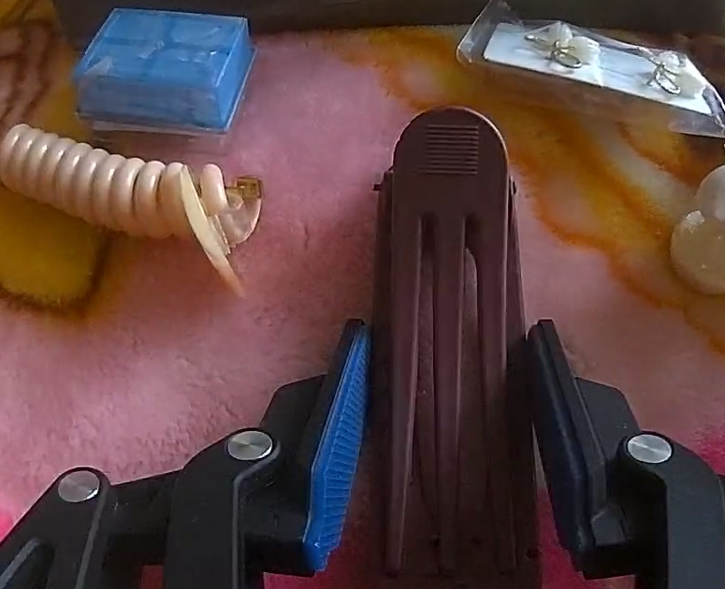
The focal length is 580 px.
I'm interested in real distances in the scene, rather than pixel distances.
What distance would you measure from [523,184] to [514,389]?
61 mm

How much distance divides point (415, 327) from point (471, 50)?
0.079 m

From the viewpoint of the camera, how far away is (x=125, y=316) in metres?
0.126

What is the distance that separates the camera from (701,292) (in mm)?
132

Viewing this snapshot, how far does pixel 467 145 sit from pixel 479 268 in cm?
2.6

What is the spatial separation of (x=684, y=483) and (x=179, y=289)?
0.108 metres

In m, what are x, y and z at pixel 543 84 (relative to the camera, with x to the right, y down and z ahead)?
(0.046, -0.053, 0.135)

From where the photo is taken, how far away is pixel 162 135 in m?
0.147

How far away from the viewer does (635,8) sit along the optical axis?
0.533 feet

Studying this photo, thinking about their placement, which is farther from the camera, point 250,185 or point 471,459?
point 250,185

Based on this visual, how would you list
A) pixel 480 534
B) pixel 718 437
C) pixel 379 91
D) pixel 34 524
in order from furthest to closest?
pixel 379 91
pixel 718 437
pixel 480 534
pixel 34 524

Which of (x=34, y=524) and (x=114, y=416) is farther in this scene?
(x=114, y=416)

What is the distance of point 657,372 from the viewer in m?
0.122

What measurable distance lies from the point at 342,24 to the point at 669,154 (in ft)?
0.356

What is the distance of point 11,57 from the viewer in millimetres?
167

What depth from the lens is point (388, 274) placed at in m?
0.113

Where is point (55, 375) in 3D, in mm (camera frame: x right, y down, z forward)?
(-71, 21, 119)

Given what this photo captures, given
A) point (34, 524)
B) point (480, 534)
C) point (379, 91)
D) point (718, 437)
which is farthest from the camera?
point (379, 91)

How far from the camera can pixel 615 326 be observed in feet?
0.416

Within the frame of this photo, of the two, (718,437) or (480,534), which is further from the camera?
(718,437)

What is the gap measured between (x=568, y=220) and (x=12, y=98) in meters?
0.174

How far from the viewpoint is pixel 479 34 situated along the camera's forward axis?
0.473ft

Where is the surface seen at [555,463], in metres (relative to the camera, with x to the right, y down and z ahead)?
(0.028, 0.027, 0.082)
